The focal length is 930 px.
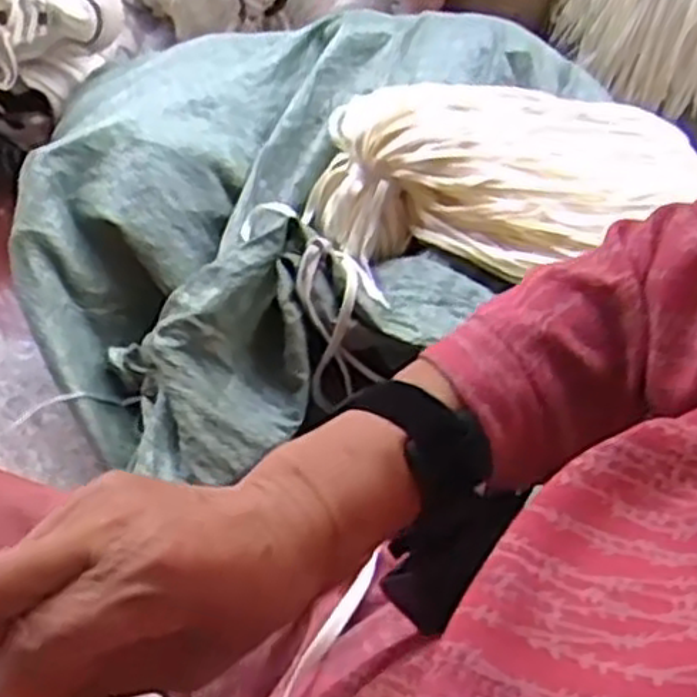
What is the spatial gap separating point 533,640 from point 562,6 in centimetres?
123.3

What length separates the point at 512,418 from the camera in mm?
376

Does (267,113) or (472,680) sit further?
(267,113)

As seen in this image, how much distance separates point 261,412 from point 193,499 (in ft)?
1.531

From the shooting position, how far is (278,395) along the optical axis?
2.709 ft

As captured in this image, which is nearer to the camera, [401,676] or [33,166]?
[401,676]

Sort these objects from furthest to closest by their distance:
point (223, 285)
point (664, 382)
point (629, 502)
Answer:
1. point (223, 285)
2. point (664, 382)
3. point (629, 502)

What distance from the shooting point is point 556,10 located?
1.345m

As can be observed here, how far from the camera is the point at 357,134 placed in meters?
0.843

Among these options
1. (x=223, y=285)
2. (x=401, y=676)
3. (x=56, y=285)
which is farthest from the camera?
(x=56, y=285)

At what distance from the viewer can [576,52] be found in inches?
51.63

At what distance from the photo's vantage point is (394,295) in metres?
0.813

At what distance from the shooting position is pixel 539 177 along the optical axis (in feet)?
2.718

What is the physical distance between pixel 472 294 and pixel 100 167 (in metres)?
0.399

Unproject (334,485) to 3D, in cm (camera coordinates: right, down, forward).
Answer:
(-0.5, 5.2, 35.1)

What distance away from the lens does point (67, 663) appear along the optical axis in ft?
0.947

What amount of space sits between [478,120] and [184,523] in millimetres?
639

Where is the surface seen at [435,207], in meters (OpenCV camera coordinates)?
(0.077, -0.124, 0.821)

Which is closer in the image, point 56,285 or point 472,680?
point 472,680

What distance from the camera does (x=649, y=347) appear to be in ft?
1.246

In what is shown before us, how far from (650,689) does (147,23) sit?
141.5 centimetres

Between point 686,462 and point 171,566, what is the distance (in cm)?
17.0

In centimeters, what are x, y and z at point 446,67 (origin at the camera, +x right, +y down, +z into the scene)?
(10.1, -28.7, 95.7)
